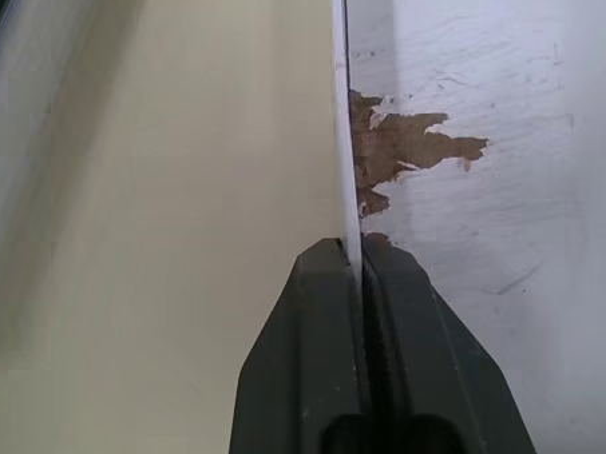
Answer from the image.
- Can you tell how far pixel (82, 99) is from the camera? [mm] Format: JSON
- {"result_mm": 127}
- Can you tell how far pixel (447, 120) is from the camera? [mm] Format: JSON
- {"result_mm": 117}
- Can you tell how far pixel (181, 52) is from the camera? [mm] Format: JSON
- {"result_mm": 133}
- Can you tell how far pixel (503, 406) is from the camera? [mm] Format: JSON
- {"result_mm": 61}
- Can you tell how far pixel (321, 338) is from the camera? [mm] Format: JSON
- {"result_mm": 66}
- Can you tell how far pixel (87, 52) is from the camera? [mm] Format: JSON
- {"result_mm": 129}
